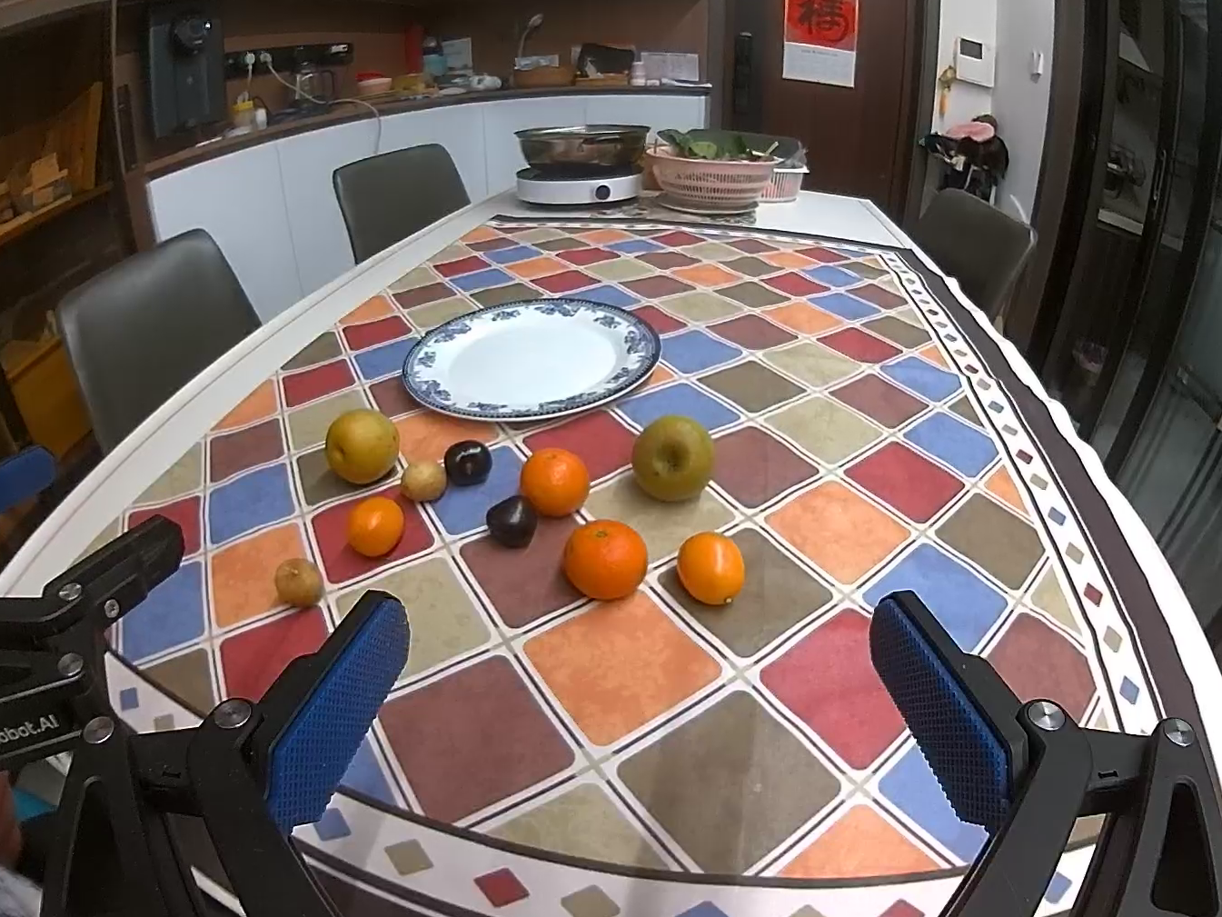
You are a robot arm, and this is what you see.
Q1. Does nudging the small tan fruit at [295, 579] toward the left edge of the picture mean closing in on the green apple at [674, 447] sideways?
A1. no

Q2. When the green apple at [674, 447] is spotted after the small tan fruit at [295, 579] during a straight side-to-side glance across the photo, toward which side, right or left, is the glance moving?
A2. right

